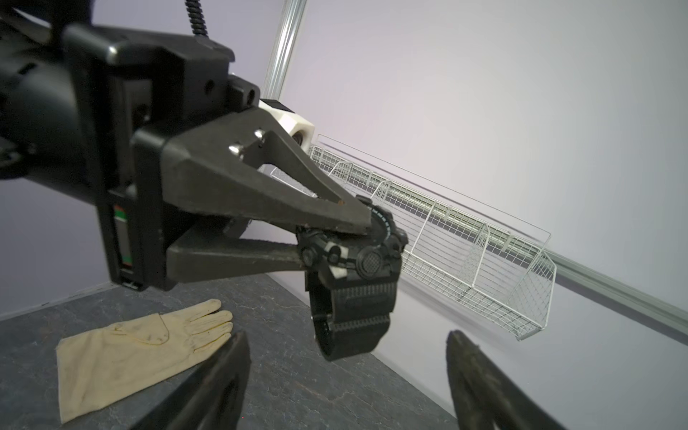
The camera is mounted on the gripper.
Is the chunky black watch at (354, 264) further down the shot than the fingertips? no
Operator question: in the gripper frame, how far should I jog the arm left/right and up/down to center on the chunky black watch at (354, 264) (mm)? right by 3 mm and up by 24 mm
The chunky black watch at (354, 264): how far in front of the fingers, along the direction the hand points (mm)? 17 mm
